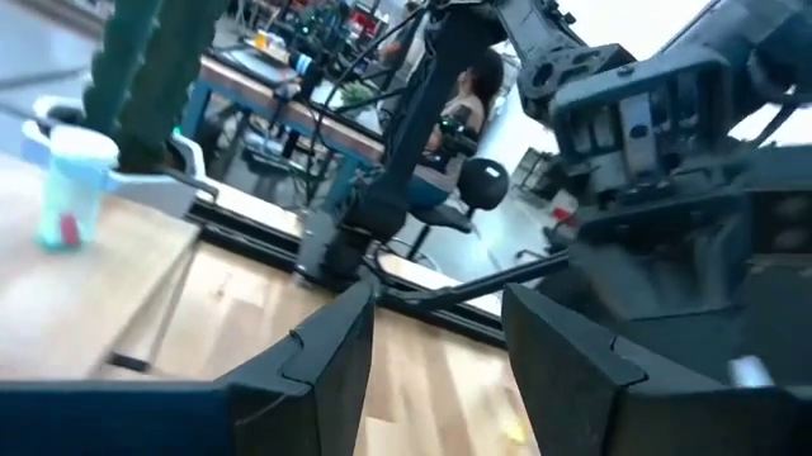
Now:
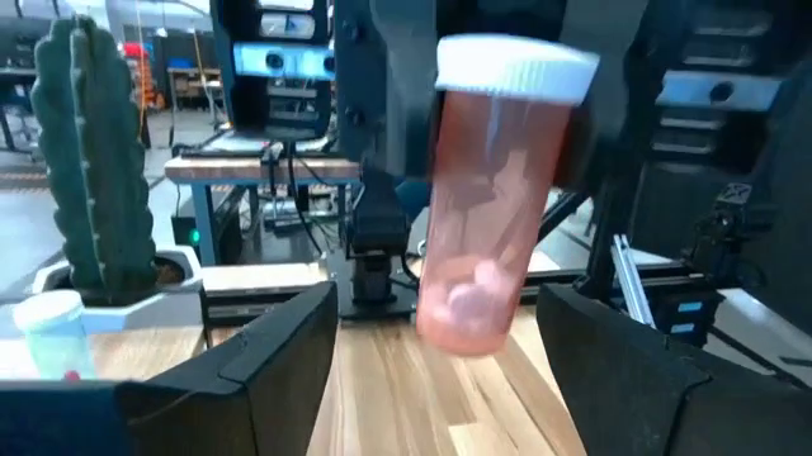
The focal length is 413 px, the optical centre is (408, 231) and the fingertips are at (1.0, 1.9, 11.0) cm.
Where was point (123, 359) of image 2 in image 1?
[116, 225]
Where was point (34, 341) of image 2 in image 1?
[54, 174]
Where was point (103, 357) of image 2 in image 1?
[96, 215]
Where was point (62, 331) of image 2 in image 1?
[77, 174]
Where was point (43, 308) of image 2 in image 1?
[85, 146]
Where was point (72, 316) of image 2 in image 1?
[101, 166]
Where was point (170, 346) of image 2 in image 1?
[163, 232]
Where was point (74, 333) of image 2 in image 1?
[87, 182]
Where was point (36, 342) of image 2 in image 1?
[53, 176]
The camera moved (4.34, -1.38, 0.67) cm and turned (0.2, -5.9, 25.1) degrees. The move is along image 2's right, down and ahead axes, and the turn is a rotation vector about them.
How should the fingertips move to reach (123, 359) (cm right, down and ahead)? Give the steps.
Same point in image 1: (116, 225)
Lens distortion: small
Without the rotation = (116, 225) rotated by (-0.2, 5.9, -25.1) degrees = (198, 335)
Disparity in x = 198 - 123 = 75 px
Pixels from centre = 198 - 408 = -210 px
Depth = (focal length * move right - pixels from centre * move ahead) / disparity = (413 * 4.34 - (-210) * 0.67) / 75 = (1792.42 - (-140.7)) / 75 = 1933.12 / 75 = 25.8 cm
Right of the camera ~ -18.1 cm
Down from the camera ~ 8.1 cm
From the fingertips = (right, down, depth) - fingertips = (-18.1, 8.1, 25.8) - (1.0, 1.9, 11.0) = (-19.1, 6.2, 14.8) cm
Between the fingers? no
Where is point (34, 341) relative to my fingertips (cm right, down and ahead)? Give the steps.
Same point in image 1: (54, 174)
Lens distortion: small
Without the rotation = (54, 174) rotated by (-0.2, 5.9, -25.1) degrees = (130, 315)
Disparity in x = 130 - 34 = 96 px
Pixels from centre = 130 - 408 = -278 px
Depth = (focal length * move right - pixels from centre * move ahead) / disparity = (413 * 4.34 - (-278) * 0.67) / 96 = (1792.42 - (-186.26)) / 96 = 1978.68 / 96 = 20.6 cm
Right of the camera ~ -18.9 cm
Down from the camera ~ 5.6 cm
From the fingertips = (right, down, depth) - fingertips = (-18.9, 5.6, 20.6) - (1.0, 1.9, 11.0) = (-19.9, 3.7, 9.6) cm
Between the fingers? no
